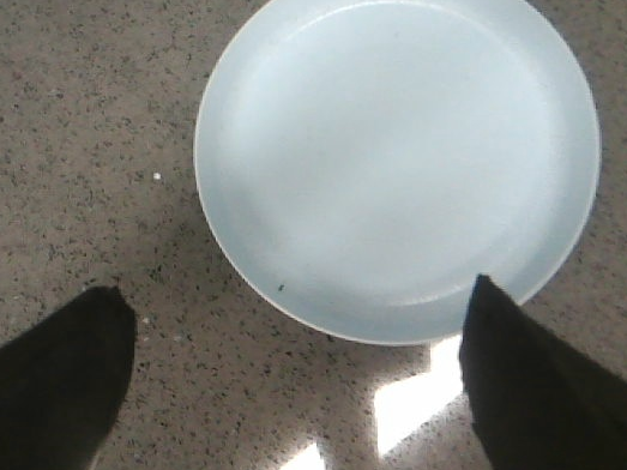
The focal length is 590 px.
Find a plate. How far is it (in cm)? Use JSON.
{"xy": [393, 142], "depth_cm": 28.9}
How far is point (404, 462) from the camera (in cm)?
26.7
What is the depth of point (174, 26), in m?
0.310
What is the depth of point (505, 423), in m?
0.095
